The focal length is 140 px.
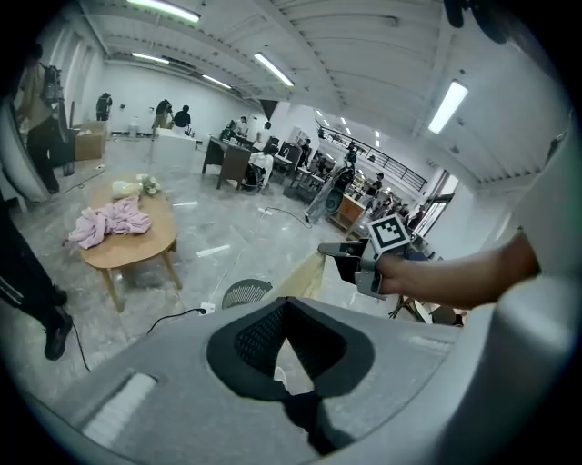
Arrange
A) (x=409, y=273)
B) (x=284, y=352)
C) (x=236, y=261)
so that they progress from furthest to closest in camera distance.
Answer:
(x=236, y=261), (x=284, y=352), (x=409, y=273)

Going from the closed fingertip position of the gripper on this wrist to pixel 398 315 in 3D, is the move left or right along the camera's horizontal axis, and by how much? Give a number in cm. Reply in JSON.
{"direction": "right", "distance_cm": 159.2}

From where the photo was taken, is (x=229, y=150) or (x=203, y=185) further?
(x=203, y=185)

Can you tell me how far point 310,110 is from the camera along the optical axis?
398.4 centimetres

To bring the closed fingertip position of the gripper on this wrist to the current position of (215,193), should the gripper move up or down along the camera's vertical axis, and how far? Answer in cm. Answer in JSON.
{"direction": "up", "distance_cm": 63.2}

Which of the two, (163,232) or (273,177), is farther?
(273,177)

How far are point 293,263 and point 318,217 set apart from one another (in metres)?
1.49

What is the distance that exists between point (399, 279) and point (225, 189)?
8.504 feet

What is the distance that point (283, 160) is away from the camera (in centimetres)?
383.7

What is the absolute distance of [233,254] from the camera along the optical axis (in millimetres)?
1235

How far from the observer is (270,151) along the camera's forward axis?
10.454 feet

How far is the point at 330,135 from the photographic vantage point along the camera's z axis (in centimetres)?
464.0

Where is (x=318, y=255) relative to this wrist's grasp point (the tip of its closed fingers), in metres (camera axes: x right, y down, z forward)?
(0.068, 0.009, 0.219)

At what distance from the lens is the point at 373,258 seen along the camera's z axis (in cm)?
22.7

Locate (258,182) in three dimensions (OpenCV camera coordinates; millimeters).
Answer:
(-604, -1008, 2750)

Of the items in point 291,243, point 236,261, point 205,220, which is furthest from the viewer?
point 291,243

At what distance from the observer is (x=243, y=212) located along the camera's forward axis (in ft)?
6.26

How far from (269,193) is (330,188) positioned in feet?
4.47

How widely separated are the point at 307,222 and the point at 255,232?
4.281ft

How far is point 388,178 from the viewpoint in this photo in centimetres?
441.4

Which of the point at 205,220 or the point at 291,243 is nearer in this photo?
the point at 205,220

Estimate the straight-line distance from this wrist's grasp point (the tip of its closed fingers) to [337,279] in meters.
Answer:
1.74

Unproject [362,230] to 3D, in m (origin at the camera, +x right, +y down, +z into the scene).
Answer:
(1.948, -0.003, 3.342)

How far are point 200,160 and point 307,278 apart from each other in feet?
13.69

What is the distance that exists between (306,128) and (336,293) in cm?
535.4

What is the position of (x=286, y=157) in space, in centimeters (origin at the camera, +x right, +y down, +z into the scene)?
(-2.6, -235.5, 414.2)

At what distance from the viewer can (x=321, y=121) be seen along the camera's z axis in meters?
4.51
